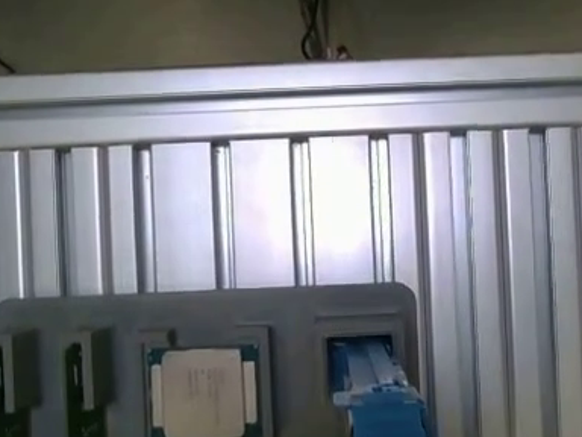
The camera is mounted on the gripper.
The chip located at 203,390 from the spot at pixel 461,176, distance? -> About 16.0 cm
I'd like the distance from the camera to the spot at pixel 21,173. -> About 31.3 cm
